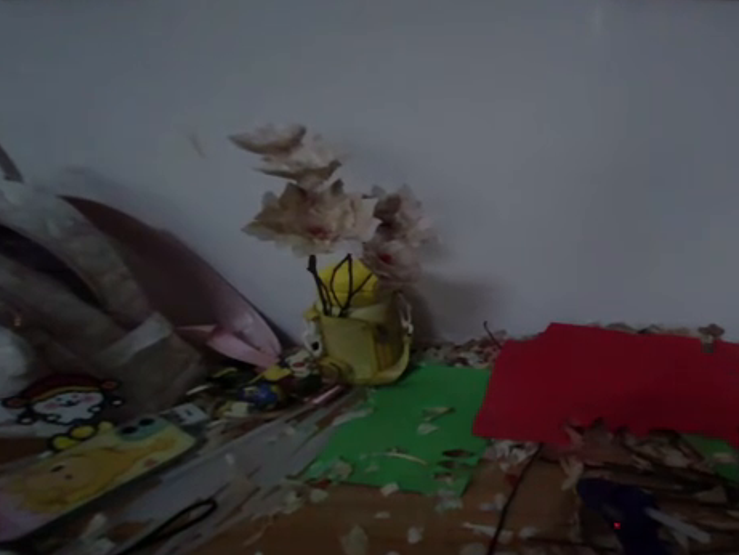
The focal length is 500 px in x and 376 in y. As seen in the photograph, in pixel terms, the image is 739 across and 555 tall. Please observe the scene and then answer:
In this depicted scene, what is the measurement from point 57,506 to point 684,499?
0.508m

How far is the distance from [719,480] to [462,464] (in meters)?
0.234

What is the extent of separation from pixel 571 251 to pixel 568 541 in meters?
0.431

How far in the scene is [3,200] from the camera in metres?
0.563

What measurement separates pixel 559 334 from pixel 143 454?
0.430 meters

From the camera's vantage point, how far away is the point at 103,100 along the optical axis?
2.201ft

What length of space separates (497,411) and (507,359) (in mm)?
85

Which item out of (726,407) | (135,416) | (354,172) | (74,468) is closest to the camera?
(726,407)

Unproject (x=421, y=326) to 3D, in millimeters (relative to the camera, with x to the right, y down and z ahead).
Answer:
(71, 88, 680)

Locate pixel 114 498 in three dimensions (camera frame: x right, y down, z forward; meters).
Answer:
(-0.197, 0.247, 0.499)

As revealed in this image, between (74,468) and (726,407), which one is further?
(74,468)

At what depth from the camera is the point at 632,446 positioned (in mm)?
426

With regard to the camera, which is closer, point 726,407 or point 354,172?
point 726,407

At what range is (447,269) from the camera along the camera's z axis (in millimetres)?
660

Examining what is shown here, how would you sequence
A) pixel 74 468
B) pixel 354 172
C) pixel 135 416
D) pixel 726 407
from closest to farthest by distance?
pixel 726 407
pixel 74 468
pixel 135 416
pixel 354 172

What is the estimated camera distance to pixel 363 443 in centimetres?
50.9

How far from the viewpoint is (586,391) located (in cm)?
48.5

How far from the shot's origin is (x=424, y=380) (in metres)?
0.600

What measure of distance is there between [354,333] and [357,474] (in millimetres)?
194

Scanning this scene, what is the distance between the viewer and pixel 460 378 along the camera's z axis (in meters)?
0.585

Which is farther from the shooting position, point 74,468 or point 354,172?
point 354,172

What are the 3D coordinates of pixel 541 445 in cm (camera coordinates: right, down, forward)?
(16.1, 21.9, 45.1)

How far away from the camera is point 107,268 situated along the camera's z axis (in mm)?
593
